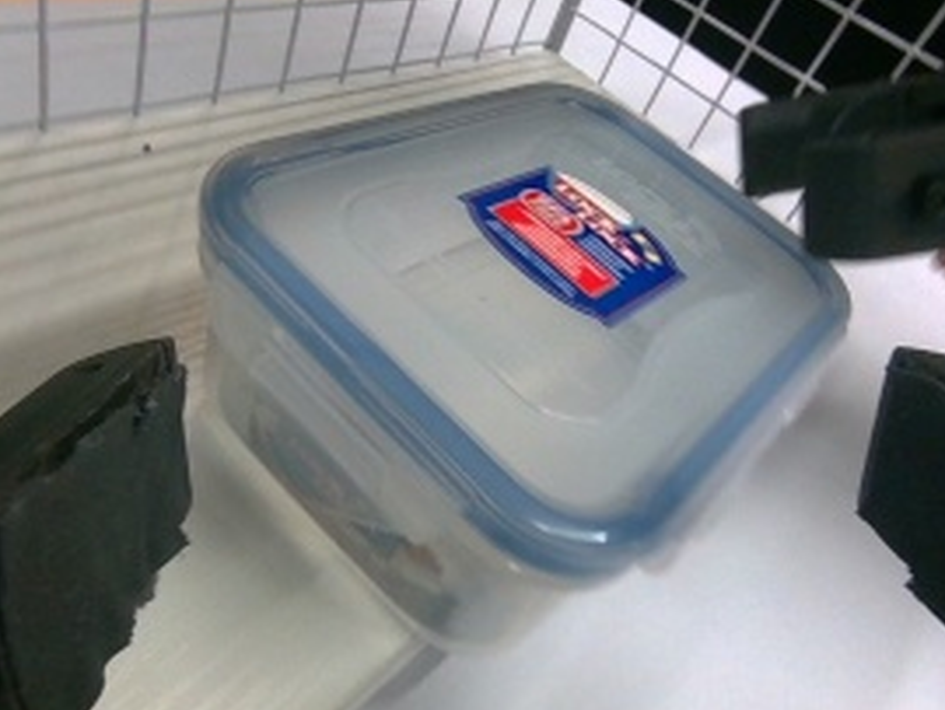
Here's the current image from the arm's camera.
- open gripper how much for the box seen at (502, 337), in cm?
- approx. 9.5 centimeters
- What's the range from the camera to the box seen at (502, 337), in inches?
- approx. 4.8 inches
